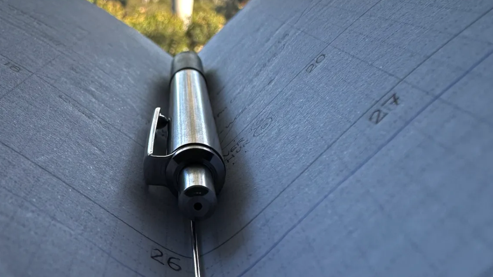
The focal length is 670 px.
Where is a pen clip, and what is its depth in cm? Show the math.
Location: (153, 159)
Edge pixels: (154, 184), (158, 107)
Size in pixels = √((158 − 154)² + (184 − 107)²) = 77 px
True size ≈ 1.6 cm
Distance from the camera = focal length × true size / size in pixels = 670 × 1.6 / 77 = 13.9 cm
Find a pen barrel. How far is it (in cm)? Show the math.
Location: (193, 139)
Edge pixels: (186, 51), (200, 218)
Size in pixels = √((200 − 186)² + (218 − 51)²) = 168 px
True size ≈ 3.5 cm
Distance from the camera = focal length × true size / size in pixels = 670 × 3.5 / 168 = 14.0 cm
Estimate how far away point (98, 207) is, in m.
0.14
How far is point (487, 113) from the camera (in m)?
0.13
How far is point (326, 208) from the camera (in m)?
0.13
